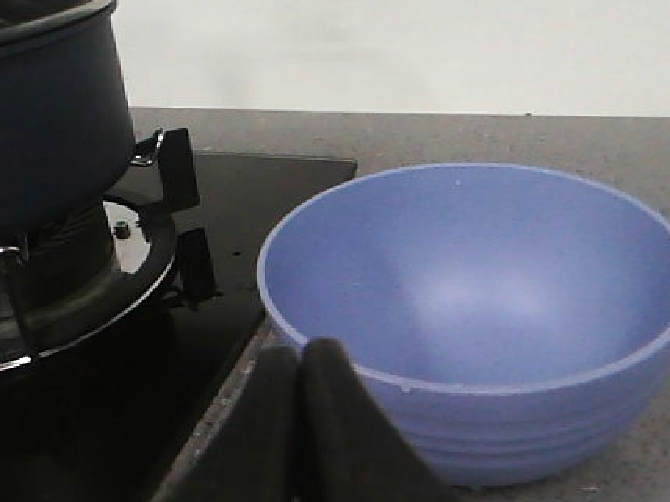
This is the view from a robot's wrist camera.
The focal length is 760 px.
Out of point 182,191 and the light blue bowl @ 481,304, which is closer in? Use a full sentence. If it isn't there, say 'can't see it'.
Answer: Looking at point 182,191 and the light blue bowl @ 481,304, what sits nearer the lens is the light blue bowl @ 481,304.
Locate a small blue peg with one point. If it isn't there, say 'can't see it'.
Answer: can't see it
What depth would a depth sensor at the camera report for point 118,315, in meters? Use a full sentence.
Answer: Looking through the camera, point 118,315 is about 0.371 m away.
I wonder if point 171,462 is further away from the camera than point 464,286.
Answer: no
